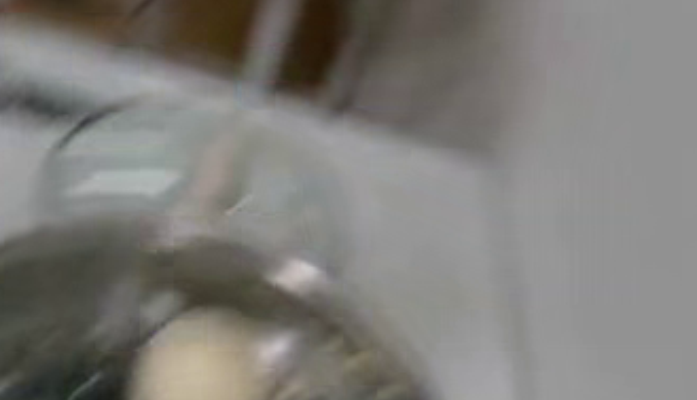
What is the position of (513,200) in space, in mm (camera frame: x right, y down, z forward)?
(185, 0, 771)

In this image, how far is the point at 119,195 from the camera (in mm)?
635

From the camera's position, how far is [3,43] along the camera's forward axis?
701mm

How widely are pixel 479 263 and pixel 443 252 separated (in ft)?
0.130

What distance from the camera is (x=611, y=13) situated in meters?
0.811

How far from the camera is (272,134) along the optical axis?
0.703 meters

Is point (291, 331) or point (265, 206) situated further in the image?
point (265, 206)

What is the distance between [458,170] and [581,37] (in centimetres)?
25.5

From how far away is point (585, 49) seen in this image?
85.4 centimetres

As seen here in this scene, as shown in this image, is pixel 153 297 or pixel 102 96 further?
pixel 102 96

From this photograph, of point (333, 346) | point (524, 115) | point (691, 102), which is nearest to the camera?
point (333, 346)

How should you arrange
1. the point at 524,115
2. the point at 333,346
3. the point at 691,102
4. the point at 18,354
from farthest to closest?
the point at 524,115, the point at 691,102, the point at 333,346, the point at 18,354

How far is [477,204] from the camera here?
749 mm

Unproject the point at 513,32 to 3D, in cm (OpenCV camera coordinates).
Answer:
(25.8, -25.7, 109.8)

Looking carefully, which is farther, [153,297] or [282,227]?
[282,227]

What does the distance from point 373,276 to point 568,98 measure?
15.06 inches

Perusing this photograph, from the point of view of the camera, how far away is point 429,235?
2.305 feet

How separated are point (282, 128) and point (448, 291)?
0.228 metres

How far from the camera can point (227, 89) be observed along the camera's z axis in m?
0.745

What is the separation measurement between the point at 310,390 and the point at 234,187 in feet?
0.968

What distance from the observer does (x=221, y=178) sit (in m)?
0.673

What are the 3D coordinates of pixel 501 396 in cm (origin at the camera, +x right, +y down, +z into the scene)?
(13.8, 17.8, 61.1)

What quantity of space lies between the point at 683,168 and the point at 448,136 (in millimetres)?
271
